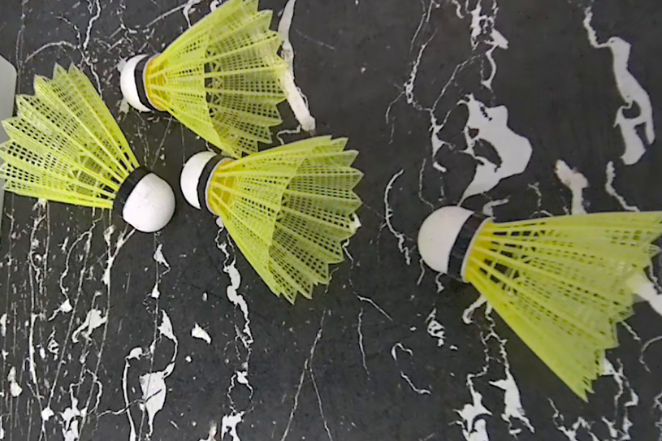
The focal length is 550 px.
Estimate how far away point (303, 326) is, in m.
0.25
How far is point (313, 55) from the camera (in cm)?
27.2
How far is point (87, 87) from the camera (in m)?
0.27
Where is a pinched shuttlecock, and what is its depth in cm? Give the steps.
Location: (555, 271)
Edge pixels: (429, 216), (631, 307)
Apparent span = √((631 - 429)² + (307 - 216)²) = 222 px
True span ≈ 7.8 cm
Depth = focal length × true span / apparent span = 550 × 7.8 / 222 = 19.3 cm
